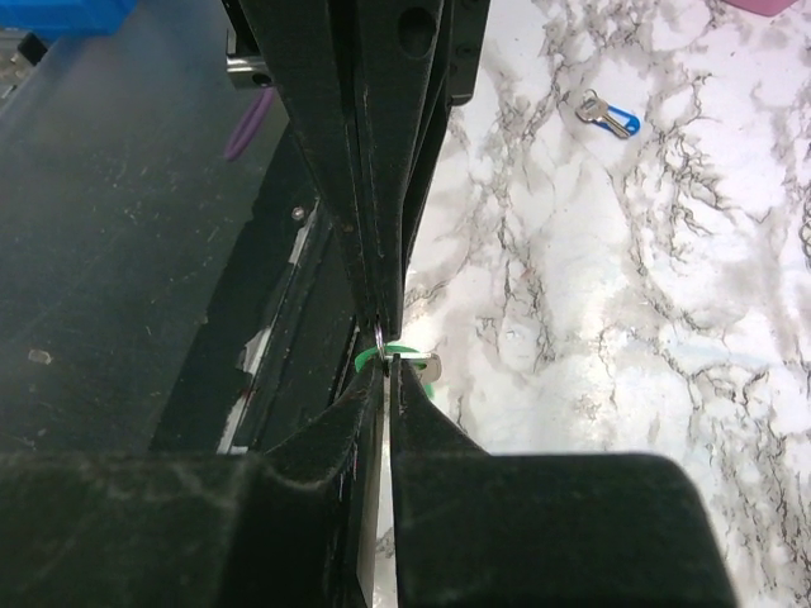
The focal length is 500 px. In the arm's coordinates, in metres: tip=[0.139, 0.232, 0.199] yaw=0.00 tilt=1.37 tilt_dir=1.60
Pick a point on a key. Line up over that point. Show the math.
Key: pixel (592, 110)
Going straight down, the gripper lands at: (443, 477)
Gap right in the image ≈ 0.143 m
Gap up in the image ≈ 0.299 m
Image right, in the arm's axes = (cos(yaw), sin(yaw)) = (cos(0.00), sin(0.00)) = (1.000, 0.000)
Image up, in the arm's axes = (-sin(yaw), cos(yaw)) = (0.000, 1.000)
Move = gap right × image right + gap up × image up = 0.143 × (1.000, 0.000) + 0.299 × (0.000, 1.000) = (0.143, 0.299) m
New position = tip + move = (0.139, 0.232) + (0.143, 0.299) = (0.282, 0.531) m
Length of the move = √(0.143² + 0.299²) = 0.331 m
Lined up already (within 0.02 m)? 0.331 ≥ 0.02, so no
